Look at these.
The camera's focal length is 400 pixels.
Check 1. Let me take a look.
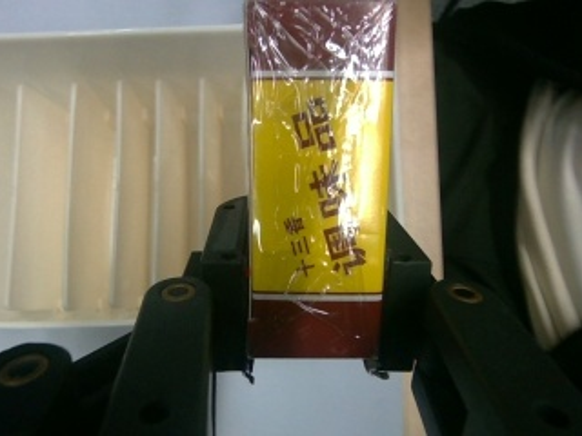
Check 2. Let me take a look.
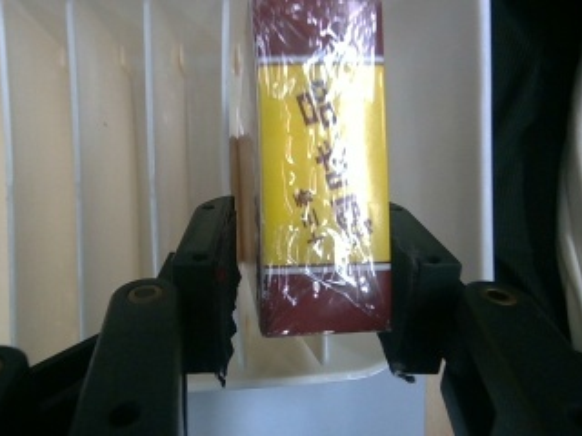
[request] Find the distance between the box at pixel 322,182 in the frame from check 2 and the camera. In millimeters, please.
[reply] 73 millimeters
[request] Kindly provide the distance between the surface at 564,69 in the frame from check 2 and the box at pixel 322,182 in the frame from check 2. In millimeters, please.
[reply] 269 millimeters
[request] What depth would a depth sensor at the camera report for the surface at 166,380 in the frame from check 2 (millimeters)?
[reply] 51 millimeters
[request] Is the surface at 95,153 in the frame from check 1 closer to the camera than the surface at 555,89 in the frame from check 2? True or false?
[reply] True
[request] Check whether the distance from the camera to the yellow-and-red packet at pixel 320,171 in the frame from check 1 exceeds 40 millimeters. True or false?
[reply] True
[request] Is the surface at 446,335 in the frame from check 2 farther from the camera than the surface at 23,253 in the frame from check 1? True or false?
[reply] False
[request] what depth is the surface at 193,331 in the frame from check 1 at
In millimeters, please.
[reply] 61 millimeters
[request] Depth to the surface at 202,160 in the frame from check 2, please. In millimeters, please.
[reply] 182 millimeters
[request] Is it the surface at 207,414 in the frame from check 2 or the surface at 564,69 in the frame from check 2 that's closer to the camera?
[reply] The surface at 207,414 in the frame from check 2
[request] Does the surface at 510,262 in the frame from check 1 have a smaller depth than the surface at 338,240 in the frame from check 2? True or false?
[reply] False
